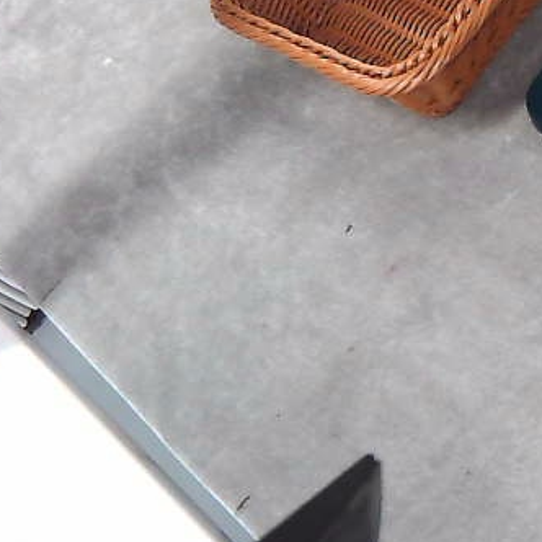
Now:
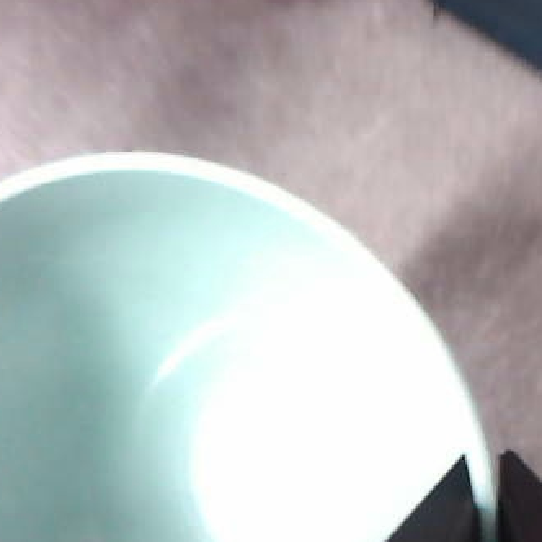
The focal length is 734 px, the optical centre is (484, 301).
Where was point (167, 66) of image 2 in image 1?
[376, 175]
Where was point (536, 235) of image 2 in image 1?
out of view
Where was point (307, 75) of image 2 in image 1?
[464, 175]
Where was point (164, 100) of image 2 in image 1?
[373, 194]
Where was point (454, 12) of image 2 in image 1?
out of view
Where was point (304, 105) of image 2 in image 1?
[461, 191]
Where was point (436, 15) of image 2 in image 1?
out of view
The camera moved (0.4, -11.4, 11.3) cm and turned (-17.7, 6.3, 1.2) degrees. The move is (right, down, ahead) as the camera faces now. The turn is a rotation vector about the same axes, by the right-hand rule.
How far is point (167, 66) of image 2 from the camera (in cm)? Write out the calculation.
Match in image 1: (376, 175)
Lens distortion: small
Without the rotation = (376, 175) rotated by (17.7, -6.3, -1.2) degrees = (269, -83)
Shift in y = -83 - 66 = -149 px
Pixels from centre = -83 - 301 = -384 px
Depth = (focal length * move down - pixels from centre * move ahead) / shift = (734 * (-11.4) - (-384) * 11.3) / (-149) = (-8367.6 - (-4339.2)) / (-149) = -4028.4 / (-149) = 27.0 cm
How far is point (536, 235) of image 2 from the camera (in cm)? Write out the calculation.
Match in image 1: out of view, so can't triangulate
Depth by eye ≈ 23.1 cm
